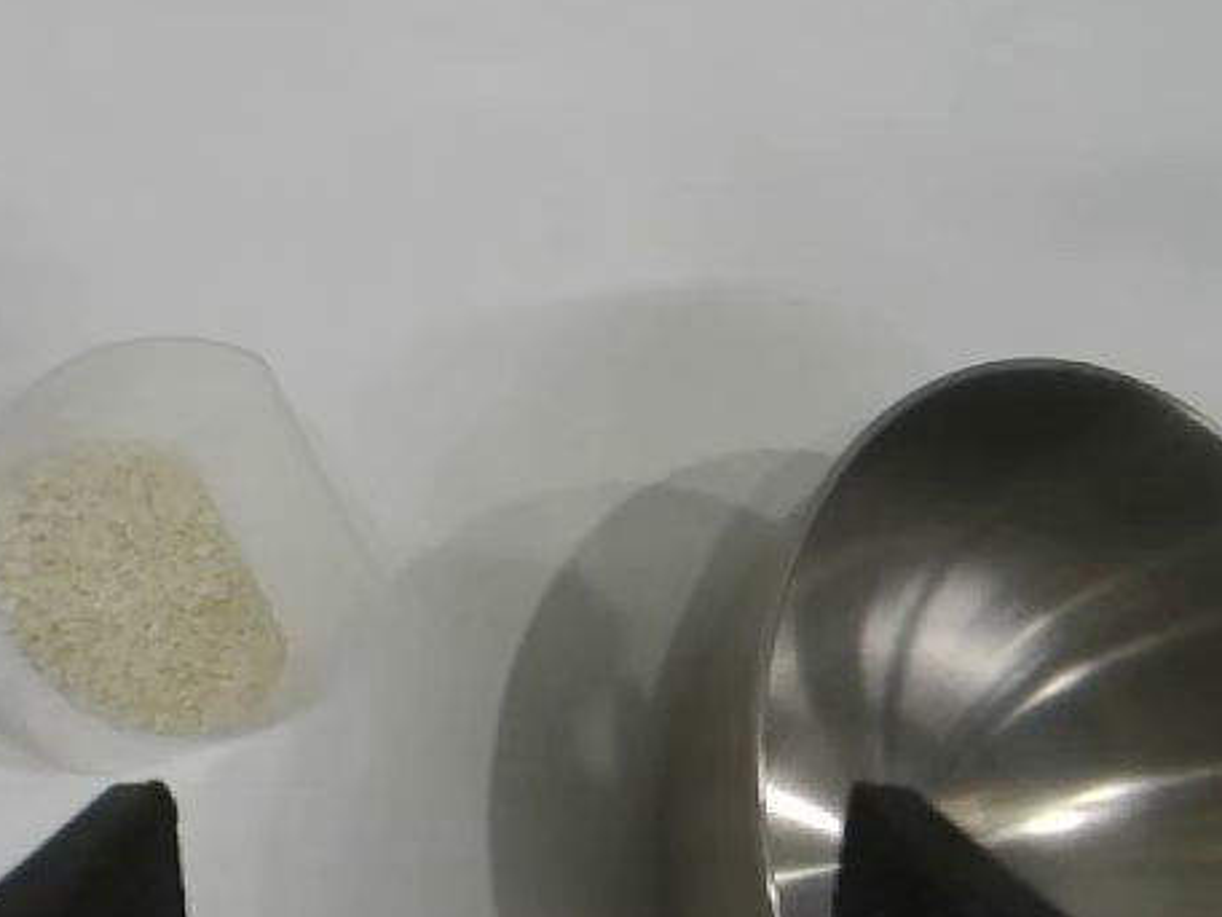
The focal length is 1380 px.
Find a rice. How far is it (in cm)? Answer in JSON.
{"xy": [132, 599], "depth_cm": 25.9}
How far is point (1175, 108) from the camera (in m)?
0.54
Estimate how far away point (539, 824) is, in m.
0.33
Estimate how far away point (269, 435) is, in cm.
26.3
